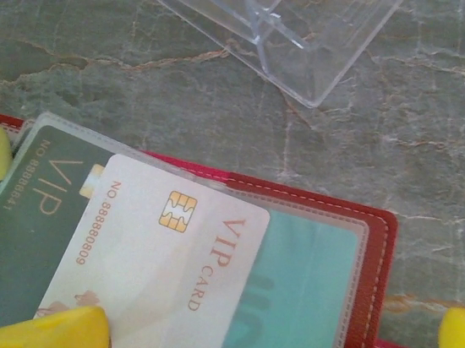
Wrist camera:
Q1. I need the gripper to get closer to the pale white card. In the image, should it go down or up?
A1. up

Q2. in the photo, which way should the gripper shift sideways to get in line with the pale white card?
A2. left

